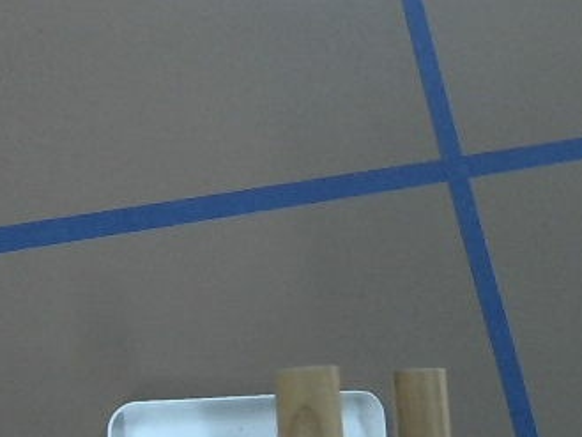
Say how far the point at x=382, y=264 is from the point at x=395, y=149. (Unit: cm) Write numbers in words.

five centimetres

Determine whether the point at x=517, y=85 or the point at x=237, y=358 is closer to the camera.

the point at x=237, y=358

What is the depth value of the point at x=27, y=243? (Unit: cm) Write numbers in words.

thirty centimetres

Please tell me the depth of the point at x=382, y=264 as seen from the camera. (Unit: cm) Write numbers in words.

thirty-four centimetres

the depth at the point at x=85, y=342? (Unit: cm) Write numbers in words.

thirty centimetres

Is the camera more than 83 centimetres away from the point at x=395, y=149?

no

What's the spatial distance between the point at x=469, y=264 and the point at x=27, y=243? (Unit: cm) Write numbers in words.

eighteen centimetres

